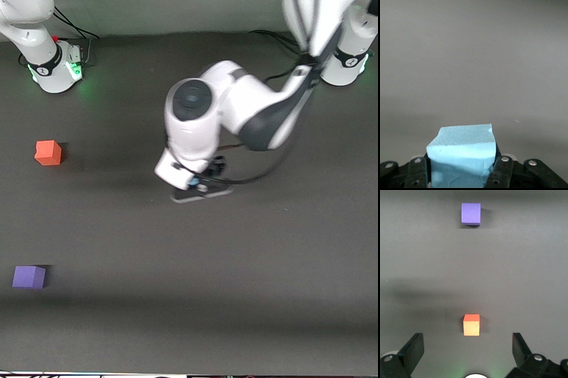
What's the z-distance of the light blue block at (462, 145) from the camera?
=> I'd say 11.3 cm.
Which object has the greater depth, pixel (524, 173) or pixel (440, 106)?
=> I think pixel (440, 106).
What distance is there between pixel (414, 119) and pixel (517, 134)?
=> Just about 27.5 cm.
Could you estimate how far pixel (414, 119) is from the camera?
=> Approximately 39.2 cm.
I'd like the distance from the camera to pixel (473, 21).
=> Around 36.3 cm.
Tell me the distance from the viewpoint to pixel (490, 159).
=> Around 11.4 cm.
Let me know the depth of pixel (508, 47).
=> Approximately 37.0 cm.
